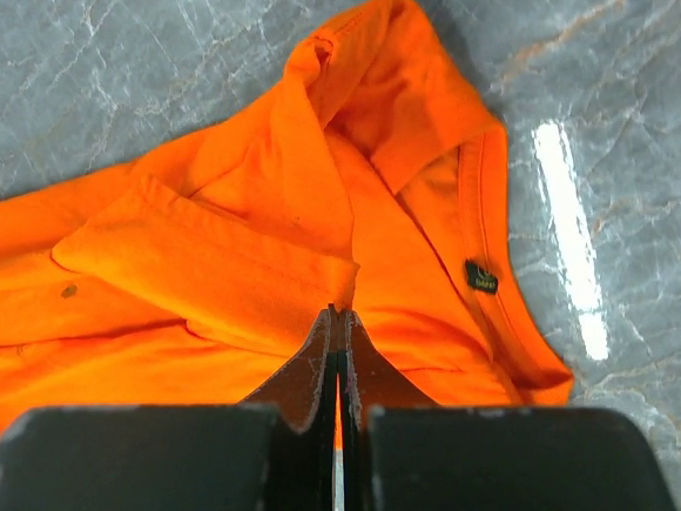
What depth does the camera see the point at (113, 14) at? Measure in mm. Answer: 269 millimetres.
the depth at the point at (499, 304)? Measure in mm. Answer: Its depth is about 246 millimetres.
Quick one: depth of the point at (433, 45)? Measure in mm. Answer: Maybe 210 millimetres.
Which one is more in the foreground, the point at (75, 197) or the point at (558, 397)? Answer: Looks like the point at (558, 397).
